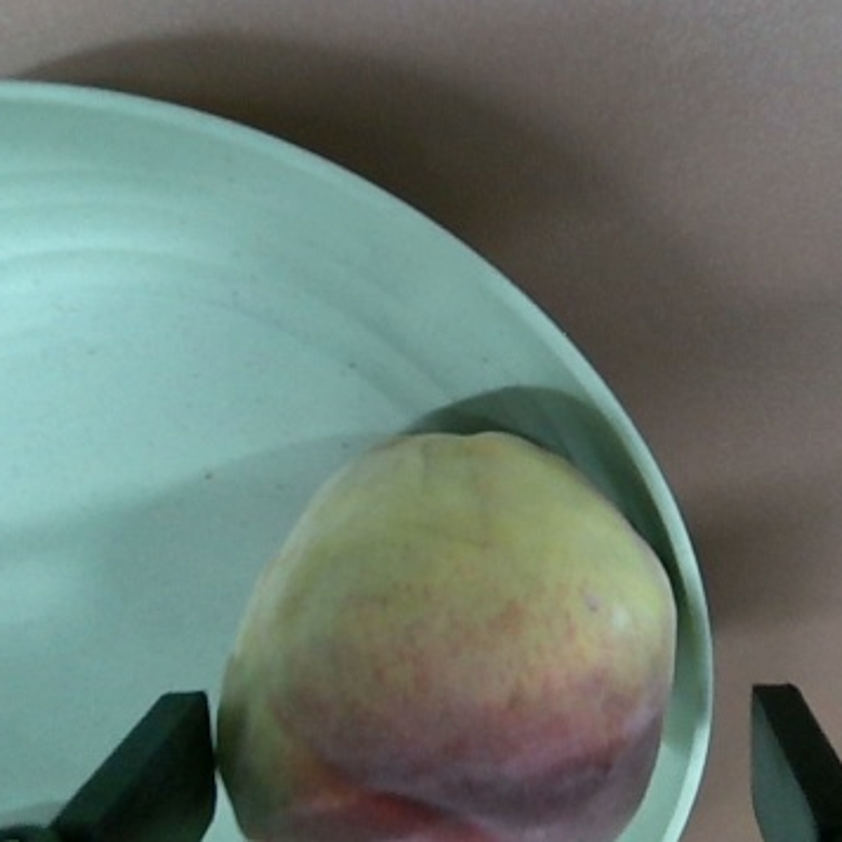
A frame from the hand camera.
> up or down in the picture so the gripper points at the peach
Up.
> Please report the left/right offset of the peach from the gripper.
Left by 0.2 centimetres.
